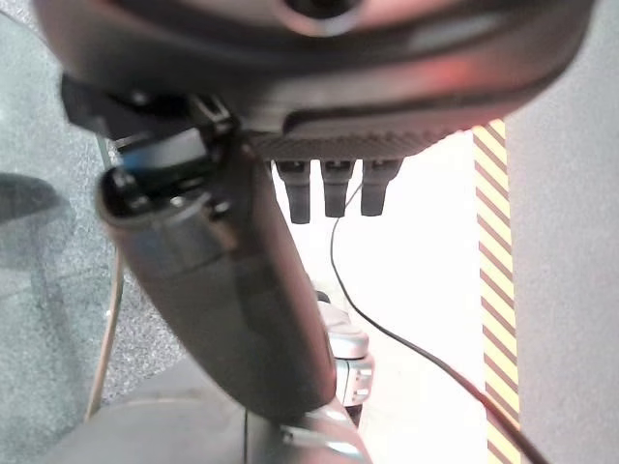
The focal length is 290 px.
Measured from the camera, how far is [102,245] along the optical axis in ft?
1.979

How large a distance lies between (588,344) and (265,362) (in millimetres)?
1001

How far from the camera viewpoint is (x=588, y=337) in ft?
2.380

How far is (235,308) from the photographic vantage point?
71 millimetres

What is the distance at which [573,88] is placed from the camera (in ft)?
2.396

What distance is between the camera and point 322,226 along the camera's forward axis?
2.215ft

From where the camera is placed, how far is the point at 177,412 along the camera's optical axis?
0.158 meters

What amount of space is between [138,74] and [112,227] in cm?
2.7

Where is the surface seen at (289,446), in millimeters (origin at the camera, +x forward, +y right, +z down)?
(116, -7, 83)

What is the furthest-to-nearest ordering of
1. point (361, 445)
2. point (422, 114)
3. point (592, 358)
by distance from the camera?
point (592, 358) > point (361, 445) > point (422, 114)

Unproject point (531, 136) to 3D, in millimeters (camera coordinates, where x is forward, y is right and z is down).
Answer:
(711, 556, -253)

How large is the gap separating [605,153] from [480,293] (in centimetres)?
52.0

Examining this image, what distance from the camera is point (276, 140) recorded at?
6.6cm

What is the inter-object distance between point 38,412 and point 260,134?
2.763ft

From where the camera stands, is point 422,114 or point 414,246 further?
point 414,246

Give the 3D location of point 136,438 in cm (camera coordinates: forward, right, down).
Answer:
(14.6, -8.6, 10.1)

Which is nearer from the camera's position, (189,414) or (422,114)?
(422,114)

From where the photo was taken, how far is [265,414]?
107 mm

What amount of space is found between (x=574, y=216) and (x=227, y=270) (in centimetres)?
96.2

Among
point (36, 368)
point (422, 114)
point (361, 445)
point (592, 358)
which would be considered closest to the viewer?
point (422, 114)

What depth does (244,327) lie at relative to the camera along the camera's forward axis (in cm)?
7.6

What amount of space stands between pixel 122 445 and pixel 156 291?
135 millimetres

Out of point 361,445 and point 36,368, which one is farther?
point 36,368
